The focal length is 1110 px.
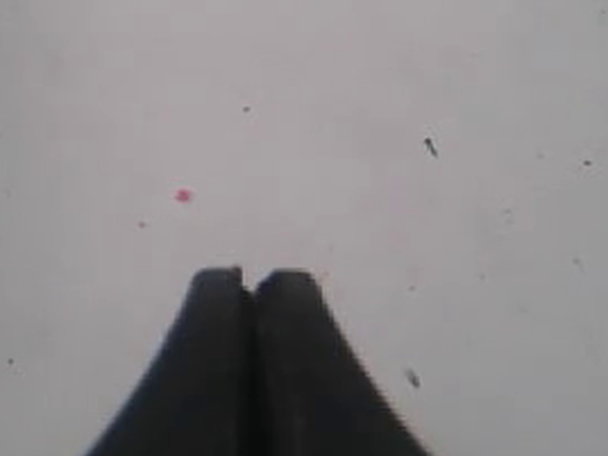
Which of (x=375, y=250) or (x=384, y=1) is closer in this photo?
(x=375, y=250)

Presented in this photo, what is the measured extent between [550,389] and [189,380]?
0.191 m

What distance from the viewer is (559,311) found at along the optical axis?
286 mm

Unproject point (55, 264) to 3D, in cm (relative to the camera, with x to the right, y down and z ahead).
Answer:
(-6.4, 0.9, 28.8)

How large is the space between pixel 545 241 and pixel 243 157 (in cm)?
8.4

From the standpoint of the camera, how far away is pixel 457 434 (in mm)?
263

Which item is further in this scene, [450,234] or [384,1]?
[384,1]

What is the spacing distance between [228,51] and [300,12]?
0.031 m

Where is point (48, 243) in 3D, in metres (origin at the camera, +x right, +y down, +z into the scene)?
(-0.066, 0.004, 0.292)

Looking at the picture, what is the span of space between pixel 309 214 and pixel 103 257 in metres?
0.056

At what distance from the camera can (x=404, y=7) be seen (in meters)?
0.362

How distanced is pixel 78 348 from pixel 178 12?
5.10 inches

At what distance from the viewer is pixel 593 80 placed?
343 mm

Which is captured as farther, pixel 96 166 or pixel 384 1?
pixel 384 1

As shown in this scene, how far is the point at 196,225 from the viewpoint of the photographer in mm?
298

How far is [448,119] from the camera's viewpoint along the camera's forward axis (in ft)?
1.078

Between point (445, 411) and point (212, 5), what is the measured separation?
15.8 centimetres

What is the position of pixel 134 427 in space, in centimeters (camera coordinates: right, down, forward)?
(-1.3, 1.5, 8.7)

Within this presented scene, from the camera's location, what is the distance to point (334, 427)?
0.288 ft

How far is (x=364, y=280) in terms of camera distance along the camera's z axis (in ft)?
0.949

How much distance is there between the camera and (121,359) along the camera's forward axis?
271 millimetres
